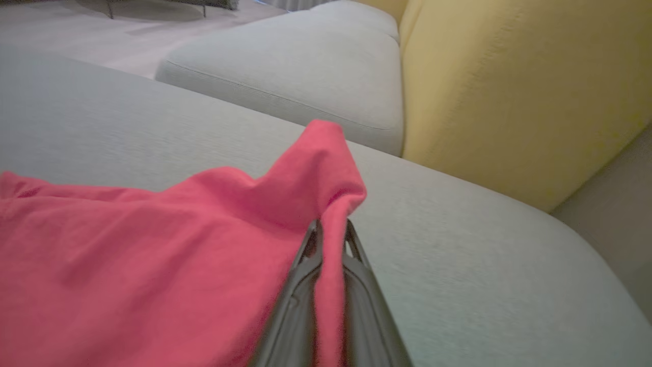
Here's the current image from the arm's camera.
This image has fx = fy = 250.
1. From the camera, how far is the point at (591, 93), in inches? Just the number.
13.4
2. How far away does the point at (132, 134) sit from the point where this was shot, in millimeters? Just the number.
245
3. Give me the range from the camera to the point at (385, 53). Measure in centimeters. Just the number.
90.4
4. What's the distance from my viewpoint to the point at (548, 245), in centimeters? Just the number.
30.2
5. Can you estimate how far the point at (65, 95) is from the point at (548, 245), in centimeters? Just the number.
59.7
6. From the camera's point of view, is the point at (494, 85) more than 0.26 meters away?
yes
